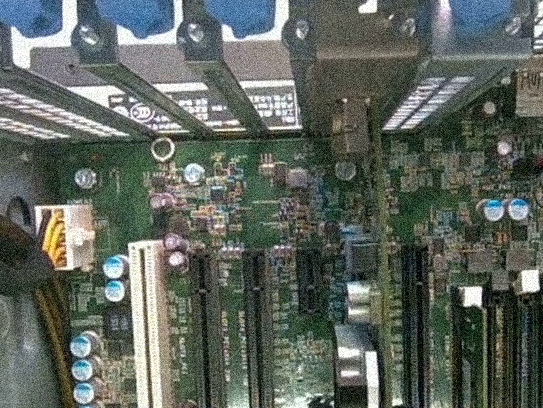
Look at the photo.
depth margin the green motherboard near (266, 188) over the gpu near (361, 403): 7.7 cm
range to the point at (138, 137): 21.6 cm
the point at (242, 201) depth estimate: 22.1 cm
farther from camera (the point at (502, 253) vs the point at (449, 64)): the point at (502, 253)
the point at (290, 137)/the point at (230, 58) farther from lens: the point at (290, 137)
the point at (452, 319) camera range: 21.2 cm
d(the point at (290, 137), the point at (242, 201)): 3.1 cm
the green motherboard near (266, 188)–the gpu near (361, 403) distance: 10.0 cm
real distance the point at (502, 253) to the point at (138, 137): 14.6 cm
